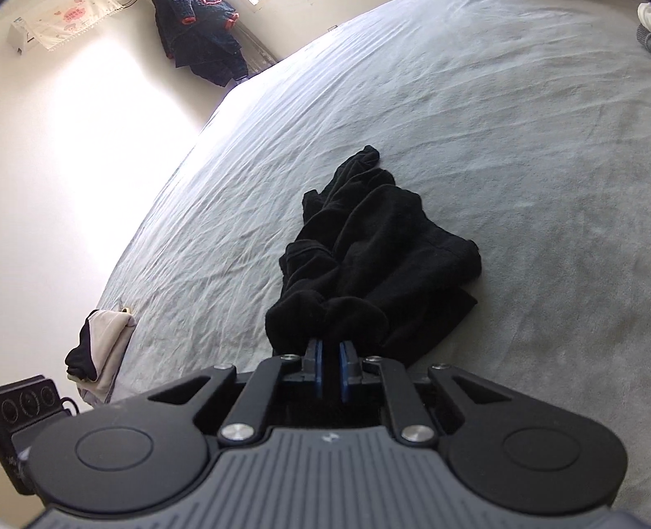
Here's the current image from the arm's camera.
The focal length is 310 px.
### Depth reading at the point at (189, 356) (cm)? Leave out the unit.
36.6

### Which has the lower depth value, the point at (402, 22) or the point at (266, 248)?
point at (266, 248)

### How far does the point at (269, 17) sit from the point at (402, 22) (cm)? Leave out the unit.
202.0

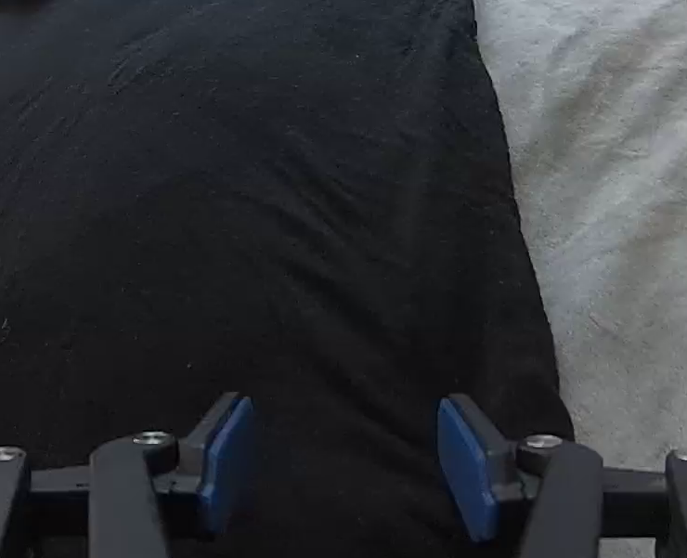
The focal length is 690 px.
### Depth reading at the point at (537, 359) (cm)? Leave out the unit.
16.5

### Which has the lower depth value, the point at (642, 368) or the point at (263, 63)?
point at (642, 368)

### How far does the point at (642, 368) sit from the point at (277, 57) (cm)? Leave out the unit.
19.5

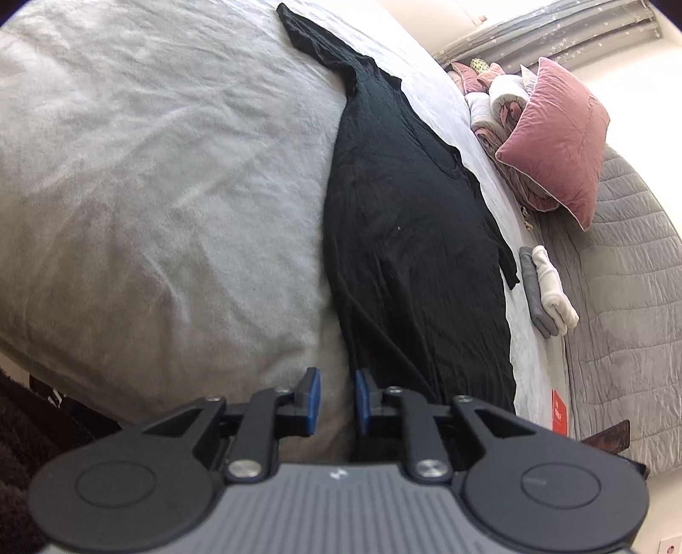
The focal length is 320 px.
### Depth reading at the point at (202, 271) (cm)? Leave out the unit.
13.4

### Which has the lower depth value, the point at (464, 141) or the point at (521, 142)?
point at (464, 141)

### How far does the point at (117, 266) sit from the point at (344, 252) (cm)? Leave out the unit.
13.5

